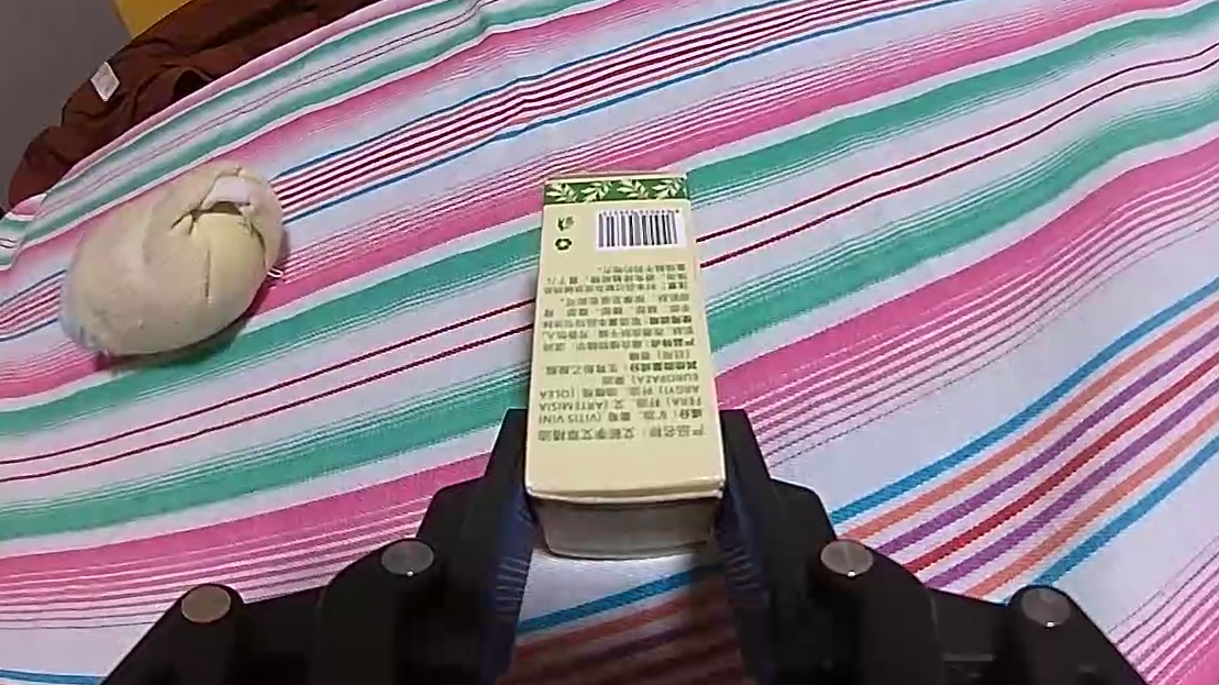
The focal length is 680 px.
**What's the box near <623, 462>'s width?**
0.030 meters

